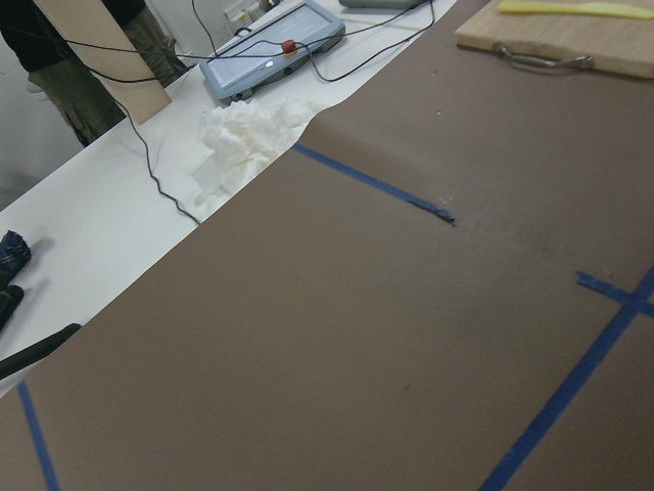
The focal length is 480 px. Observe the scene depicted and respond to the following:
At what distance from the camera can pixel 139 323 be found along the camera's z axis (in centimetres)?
48.5

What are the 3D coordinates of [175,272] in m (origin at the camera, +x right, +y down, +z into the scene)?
(-0.165, 0.026, 0.515)

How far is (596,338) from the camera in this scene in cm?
31.2

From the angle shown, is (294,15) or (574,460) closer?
(574,460)

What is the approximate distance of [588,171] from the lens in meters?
0.399

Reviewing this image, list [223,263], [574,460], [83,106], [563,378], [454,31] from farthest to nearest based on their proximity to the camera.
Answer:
[83,106] > [454,31] > [223,263] > [563,378] > [574,460]

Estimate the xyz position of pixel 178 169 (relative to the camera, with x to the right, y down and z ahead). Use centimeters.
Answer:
(-27.2, -14.4, 86.6)

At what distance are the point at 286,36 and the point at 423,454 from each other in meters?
0.914

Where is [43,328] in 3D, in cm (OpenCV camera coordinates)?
(-42.9, 12.2, 71.5)

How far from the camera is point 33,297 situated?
778mm

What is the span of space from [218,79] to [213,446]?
32.08 inches

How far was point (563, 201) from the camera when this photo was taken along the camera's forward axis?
390mm

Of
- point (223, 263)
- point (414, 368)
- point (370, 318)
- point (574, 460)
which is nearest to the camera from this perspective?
point (574, 460)

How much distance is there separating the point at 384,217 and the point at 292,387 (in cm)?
18.0

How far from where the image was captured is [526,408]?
30.1 centimetres

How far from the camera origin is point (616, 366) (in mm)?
297

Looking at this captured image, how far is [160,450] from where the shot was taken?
0.382 m

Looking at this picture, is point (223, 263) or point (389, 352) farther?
point (223, 263)

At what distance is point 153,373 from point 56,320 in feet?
1.233

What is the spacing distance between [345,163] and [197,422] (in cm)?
30.2

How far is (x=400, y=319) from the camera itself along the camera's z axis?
0.376 meters

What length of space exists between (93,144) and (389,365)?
0.985 m

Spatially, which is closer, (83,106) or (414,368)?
(414,368)
